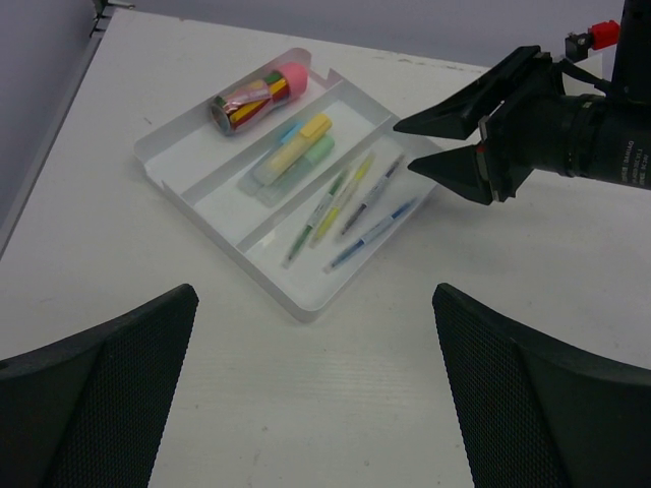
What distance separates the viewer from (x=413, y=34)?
603 millimetres

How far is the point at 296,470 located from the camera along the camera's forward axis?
0.33 meters

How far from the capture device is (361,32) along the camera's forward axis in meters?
0.60

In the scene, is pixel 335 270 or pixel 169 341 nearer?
pixel 169 341

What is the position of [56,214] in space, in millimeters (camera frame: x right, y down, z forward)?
(-281, -34, 400)

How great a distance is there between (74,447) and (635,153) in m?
0.32

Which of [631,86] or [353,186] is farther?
[353,186]

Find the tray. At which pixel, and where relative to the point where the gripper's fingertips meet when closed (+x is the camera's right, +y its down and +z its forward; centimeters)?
[163, 173], offset (-17.9, -10.6, 28.9)

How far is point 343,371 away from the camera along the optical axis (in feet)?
1.22

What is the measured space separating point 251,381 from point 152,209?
0.685 feet

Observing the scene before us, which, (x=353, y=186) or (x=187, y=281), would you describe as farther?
(x=353, y=186)

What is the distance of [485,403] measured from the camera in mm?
103

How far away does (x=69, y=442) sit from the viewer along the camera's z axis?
0.08m

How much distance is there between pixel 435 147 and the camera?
0.48m

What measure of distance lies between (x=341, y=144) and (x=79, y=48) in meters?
0.38

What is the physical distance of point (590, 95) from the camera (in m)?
0.28

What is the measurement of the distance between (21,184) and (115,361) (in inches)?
17.12

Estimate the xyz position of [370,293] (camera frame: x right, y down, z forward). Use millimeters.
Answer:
(40, 48, 412)
